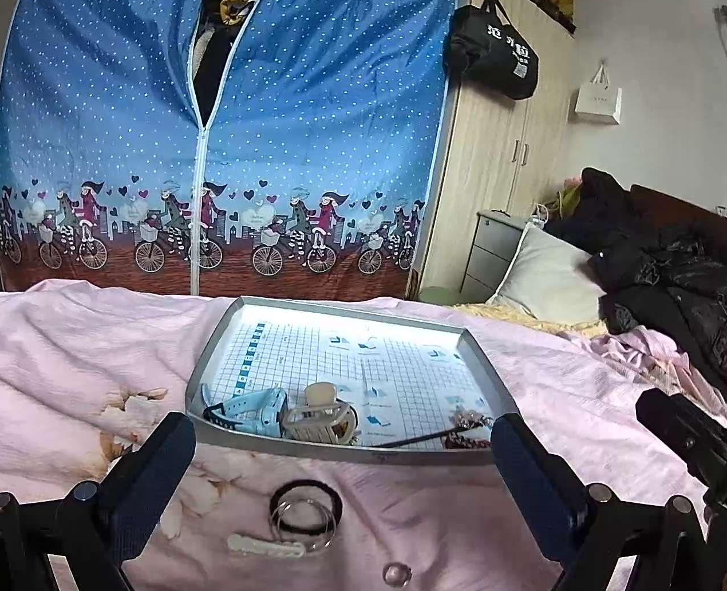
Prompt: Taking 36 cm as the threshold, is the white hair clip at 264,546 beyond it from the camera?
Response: no

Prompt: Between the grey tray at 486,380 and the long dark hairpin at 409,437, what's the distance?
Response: about 15.9 cm

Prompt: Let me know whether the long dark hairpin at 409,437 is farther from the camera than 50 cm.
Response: no

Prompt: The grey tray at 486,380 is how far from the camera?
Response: about 44.6 cm

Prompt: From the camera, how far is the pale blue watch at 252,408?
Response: about 30.8 cm

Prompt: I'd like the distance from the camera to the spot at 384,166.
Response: about 107.4 cm

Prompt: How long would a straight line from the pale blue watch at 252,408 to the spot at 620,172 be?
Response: about 165.8 cm

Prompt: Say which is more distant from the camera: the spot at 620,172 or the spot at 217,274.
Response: the spot at 620,172

